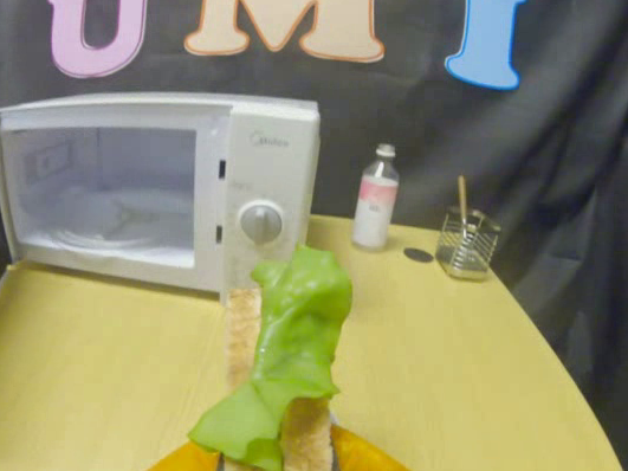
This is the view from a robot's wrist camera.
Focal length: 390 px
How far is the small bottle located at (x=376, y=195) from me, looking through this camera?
61.0 centimetres.
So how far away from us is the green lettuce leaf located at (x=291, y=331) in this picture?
11.6 centimetres.
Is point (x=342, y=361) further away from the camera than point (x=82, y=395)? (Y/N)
Y.
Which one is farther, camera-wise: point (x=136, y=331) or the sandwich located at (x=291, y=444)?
Point (x=136, y=331).
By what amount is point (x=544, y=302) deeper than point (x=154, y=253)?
39.2 centimetres.
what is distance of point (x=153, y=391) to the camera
29.0 centimetres.
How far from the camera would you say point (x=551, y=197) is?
73.4 centimetres.
